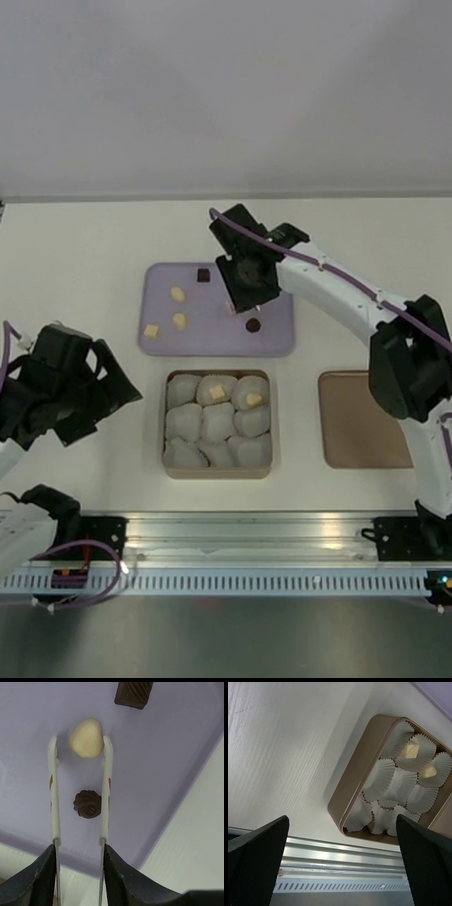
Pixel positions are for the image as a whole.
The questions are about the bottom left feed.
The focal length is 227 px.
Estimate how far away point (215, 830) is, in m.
0.25
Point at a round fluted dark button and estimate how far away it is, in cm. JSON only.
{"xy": [88, 803], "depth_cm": 21.2}
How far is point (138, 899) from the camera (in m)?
0.06
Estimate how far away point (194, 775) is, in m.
0.22
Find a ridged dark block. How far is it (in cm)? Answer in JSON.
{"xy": [134, 691], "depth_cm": 17.9}
